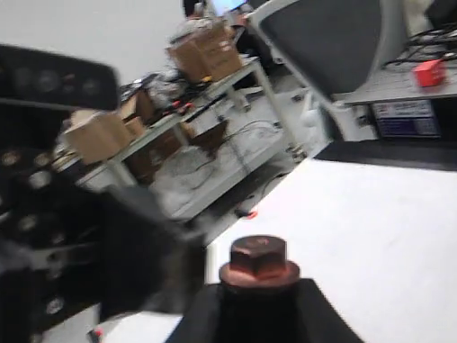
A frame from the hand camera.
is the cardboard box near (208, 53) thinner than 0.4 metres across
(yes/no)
yes
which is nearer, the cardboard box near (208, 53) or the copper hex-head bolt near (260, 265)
copper hex-head bolt
